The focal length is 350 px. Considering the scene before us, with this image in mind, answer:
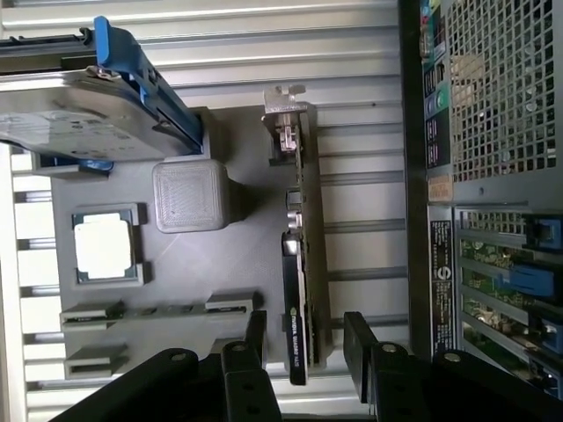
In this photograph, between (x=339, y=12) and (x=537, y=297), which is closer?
(x=537, y=297)

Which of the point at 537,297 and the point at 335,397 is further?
the point at 335,397

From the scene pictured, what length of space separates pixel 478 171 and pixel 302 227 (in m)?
0.10

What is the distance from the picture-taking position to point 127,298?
278mm

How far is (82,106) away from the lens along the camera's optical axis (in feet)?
0.50

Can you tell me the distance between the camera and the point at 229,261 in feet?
0.91

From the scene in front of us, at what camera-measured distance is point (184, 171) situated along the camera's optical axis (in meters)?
0.14

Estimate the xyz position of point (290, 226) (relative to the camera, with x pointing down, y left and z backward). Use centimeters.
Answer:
(0.7, -0.5, -20.9)

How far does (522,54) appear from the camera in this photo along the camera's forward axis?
15.2 centimetres

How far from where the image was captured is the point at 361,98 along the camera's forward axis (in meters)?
0.28

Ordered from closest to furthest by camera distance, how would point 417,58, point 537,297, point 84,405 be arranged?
point 84,405 < point 537,297 < point 417,58

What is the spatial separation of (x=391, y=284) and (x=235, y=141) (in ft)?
0.56

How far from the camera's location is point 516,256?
0.16 metres

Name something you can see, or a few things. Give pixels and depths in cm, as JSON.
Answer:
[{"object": "gray tray", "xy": [237, 256], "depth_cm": 27.7}, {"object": "single gpu", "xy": [300, 263], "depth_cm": 20.3}]

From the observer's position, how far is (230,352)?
0.11 meters

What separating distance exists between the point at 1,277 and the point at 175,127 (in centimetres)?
22.1

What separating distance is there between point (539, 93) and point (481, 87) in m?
0.04

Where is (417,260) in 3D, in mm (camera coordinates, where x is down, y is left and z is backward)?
(35, -103, -265)
